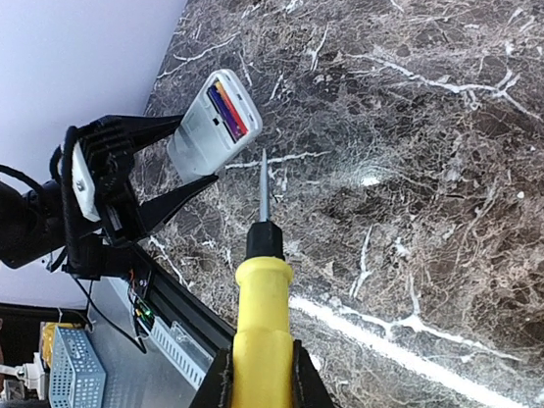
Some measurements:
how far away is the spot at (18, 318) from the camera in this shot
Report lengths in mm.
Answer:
Approximately 628 mm.
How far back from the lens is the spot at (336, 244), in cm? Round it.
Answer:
Approximately 34 cm.
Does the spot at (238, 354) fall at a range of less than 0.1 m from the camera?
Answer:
Yes.
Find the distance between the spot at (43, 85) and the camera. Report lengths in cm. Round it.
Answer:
Approximately 59 cm.
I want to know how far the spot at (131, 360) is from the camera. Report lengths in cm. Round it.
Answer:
Approximately 57 cm.
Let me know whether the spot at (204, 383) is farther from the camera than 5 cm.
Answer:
Yes.
